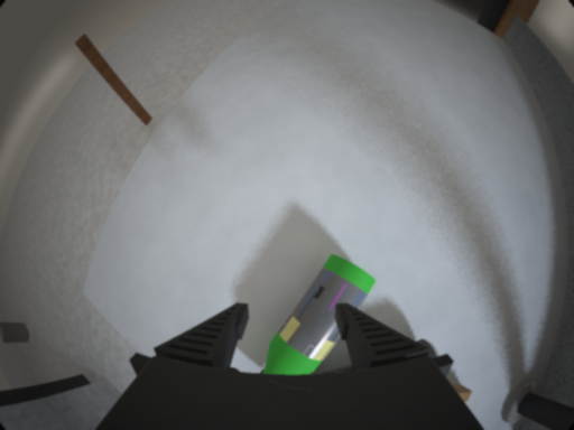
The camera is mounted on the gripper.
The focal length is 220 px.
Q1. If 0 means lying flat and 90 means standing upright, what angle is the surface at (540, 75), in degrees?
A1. 90

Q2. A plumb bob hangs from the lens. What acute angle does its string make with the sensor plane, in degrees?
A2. 73

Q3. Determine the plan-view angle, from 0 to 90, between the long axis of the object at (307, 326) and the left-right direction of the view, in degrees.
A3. 56

